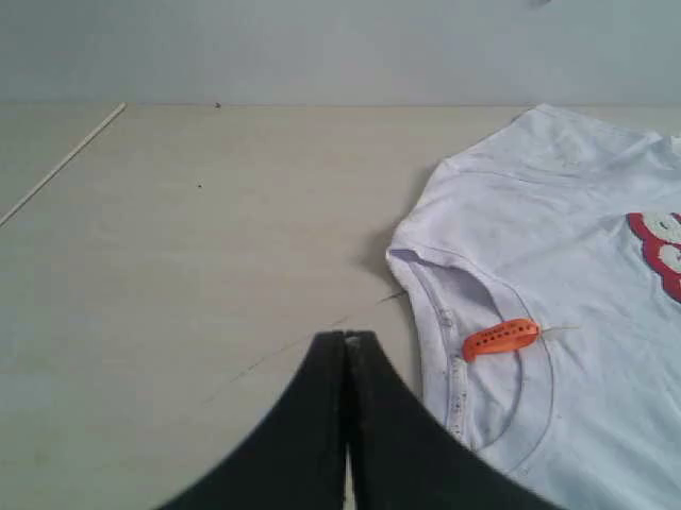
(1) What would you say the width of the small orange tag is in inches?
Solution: 0.6 inches.
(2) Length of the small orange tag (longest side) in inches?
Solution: 1.9 inches.
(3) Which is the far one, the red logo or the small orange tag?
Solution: The red logo.
